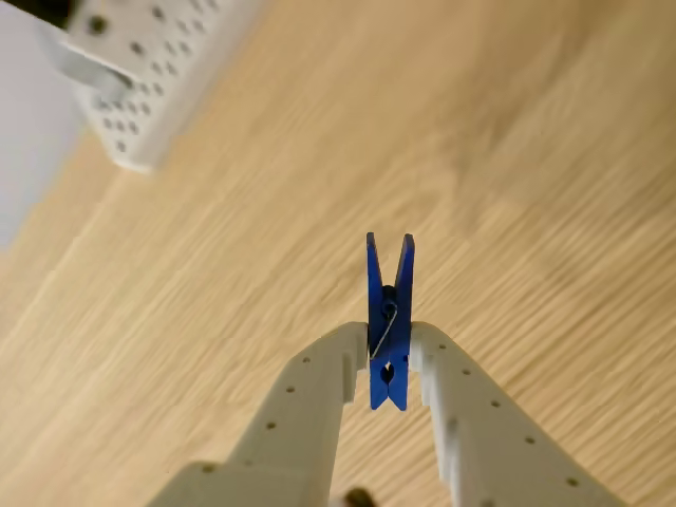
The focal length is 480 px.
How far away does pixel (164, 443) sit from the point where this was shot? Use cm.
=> 28.4 cm.
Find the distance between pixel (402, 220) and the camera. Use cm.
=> 21.6 cm.
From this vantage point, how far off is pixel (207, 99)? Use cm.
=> 28.6 cm.
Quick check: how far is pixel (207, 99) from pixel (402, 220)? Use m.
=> 0.152 m.
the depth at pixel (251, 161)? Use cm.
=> 26.3 cm.
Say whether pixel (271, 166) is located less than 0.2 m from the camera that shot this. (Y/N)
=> N.
